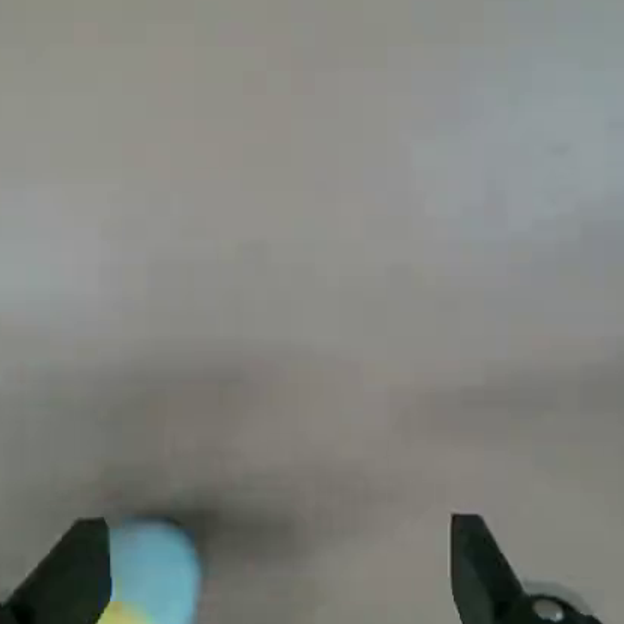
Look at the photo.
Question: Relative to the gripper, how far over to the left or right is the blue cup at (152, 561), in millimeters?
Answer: About 73mm to the left.

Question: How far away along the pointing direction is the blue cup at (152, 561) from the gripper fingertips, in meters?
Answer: That'd be 0.122m.

